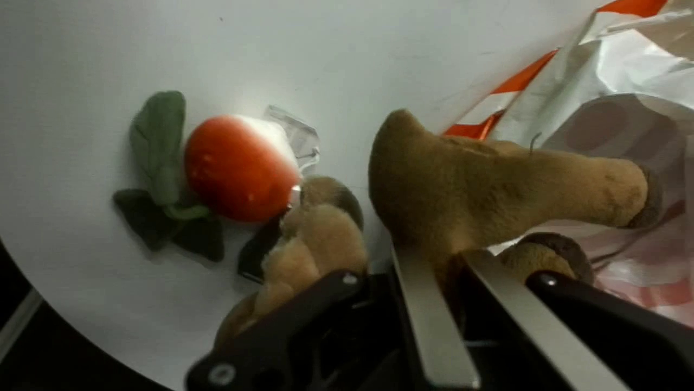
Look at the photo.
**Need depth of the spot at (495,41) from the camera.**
0.269 meters.

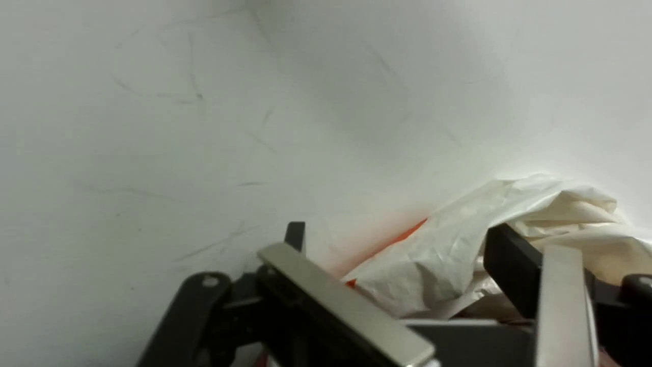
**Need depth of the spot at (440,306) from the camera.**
0.169 meters.

